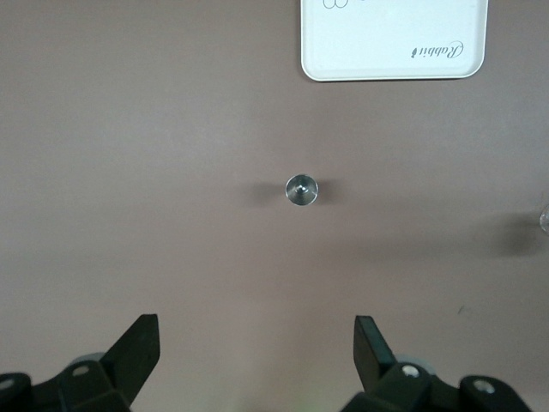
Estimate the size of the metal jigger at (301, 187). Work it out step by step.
Actual size: about 5.6 cm
Endpoints: (301, 174), (301, 205)
Size in the image = 205 - 174 = 31 px
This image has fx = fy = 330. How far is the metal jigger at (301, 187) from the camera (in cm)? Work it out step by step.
Depth = focal length * actual size / size in the image = 330 * 5.6 / 31 = 59.6 cm
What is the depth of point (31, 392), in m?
0.101
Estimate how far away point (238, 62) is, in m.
0.583
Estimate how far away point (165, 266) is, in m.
0.640
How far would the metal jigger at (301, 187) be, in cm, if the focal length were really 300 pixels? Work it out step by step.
Depth = focal length * actual size / size in the image = 300 * 5.6 / 31 = 54.2 cm
